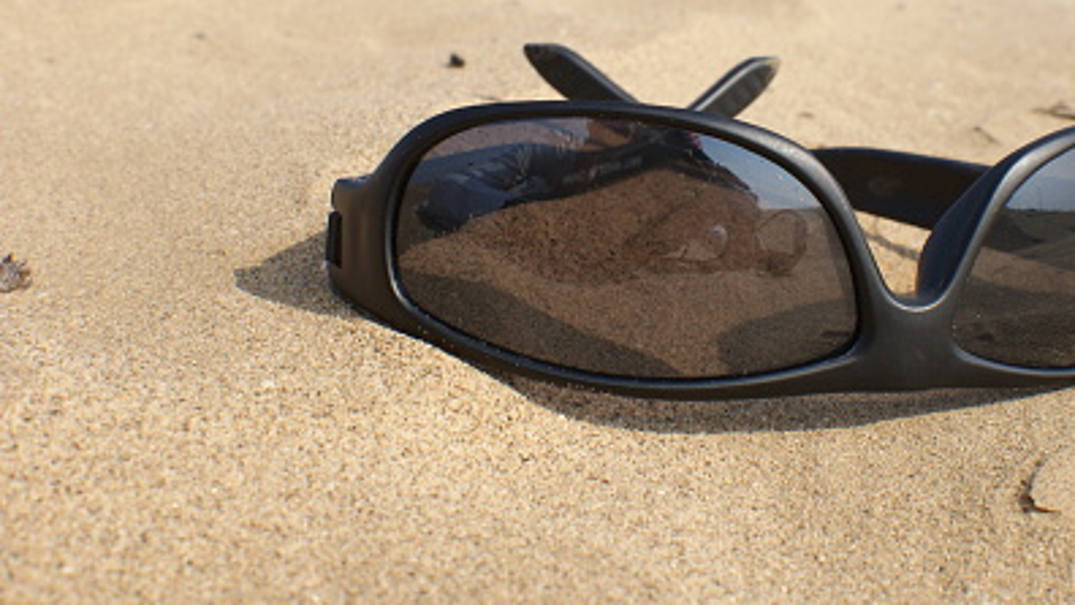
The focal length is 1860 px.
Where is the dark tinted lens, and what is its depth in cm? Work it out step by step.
Position in the image: (625, 248)
Edge pixels: (403, 215), (848, 286)
Span in the image = √((848 − 403)² + (286 − 215)²) = 451 px
Physical span ≈ 6.5 cm
Distance from the camera = focal length × physical span ÷ span in the image = 1860 × 6.5 ÷ 451 = 26.8 cm
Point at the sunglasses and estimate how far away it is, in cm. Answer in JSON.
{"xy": [750, 250], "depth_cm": 26.7}
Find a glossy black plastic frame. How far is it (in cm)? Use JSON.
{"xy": [834, 183], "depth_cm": 26.0}
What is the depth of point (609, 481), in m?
0.257
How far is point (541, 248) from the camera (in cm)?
27.3
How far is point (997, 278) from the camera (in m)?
0.280
